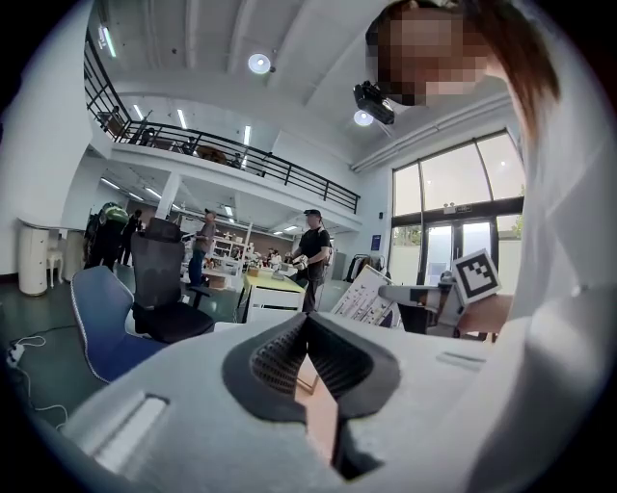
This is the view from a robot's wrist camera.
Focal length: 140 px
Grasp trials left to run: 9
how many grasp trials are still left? 9 trials
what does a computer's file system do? It organises how files are stored on a drive and found again later.
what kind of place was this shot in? It's a large indoor workspace with a high ceiling and a railed upper level.
Say which is nearer to the lens: pixel (321, 182) or pixel (280, 187). Pixel (280, 187).
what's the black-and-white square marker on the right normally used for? It's normally used to let a camera work out position and orientation.
Compute the depth of the point at (364, 297) in camera coordinates. Give it in m. 0.27 metres.
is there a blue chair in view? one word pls Yes
